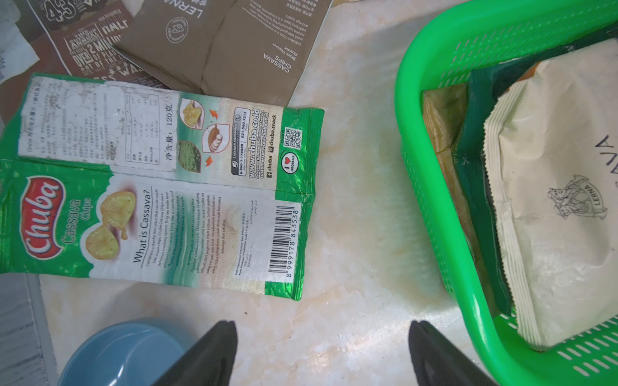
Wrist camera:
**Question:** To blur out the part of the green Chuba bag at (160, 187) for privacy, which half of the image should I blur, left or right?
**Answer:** Left.

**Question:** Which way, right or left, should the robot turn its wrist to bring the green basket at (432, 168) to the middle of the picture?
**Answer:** Right.

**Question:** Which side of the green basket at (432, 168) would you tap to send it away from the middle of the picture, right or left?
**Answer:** Left.

